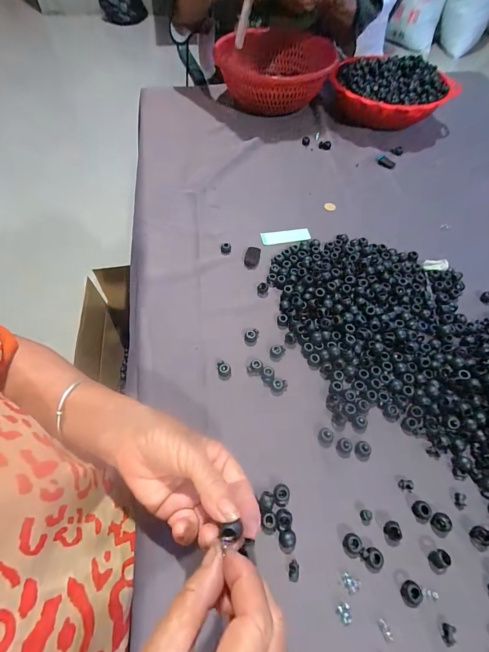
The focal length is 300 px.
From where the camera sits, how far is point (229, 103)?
68.4 centimetres

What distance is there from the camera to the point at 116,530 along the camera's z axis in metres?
0.29

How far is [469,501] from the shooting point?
0.30 meters

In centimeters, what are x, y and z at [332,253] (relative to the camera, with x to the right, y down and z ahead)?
(13.4, -11.0, 45.6)

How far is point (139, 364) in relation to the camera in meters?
0.37

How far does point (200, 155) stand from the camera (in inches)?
26.12

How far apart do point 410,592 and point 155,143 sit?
2.695 feet

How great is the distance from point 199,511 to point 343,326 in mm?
261

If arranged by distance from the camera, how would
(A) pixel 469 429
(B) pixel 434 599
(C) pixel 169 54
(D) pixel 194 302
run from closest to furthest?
(B) pixel 434 599
(A) pixel 469 429
(D) pixel 194 302
(C) pixel 169 54

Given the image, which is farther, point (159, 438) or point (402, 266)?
point (402, 266)

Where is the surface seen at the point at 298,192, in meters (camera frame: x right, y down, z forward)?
(0.117, -0.286, 0.642)

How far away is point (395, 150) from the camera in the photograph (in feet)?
2.02

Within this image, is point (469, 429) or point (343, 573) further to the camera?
point (469, 429)

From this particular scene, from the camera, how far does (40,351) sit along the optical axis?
308 millimetres

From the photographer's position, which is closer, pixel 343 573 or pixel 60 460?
pixel 60 460

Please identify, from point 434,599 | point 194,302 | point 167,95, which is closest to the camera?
point 434,599

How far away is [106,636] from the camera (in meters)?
0.23

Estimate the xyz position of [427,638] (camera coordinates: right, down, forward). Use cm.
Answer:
(15.2, 25.9, 24.9)

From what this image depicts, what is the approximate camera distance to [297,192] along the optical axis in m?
0.64

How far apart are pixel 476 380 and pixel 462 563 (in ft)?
0.58

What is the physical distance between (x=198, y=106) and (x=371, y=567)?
0.89 metres

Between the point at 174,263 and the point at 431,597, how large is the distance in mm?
471

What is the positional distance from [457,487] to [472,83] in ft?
3.58
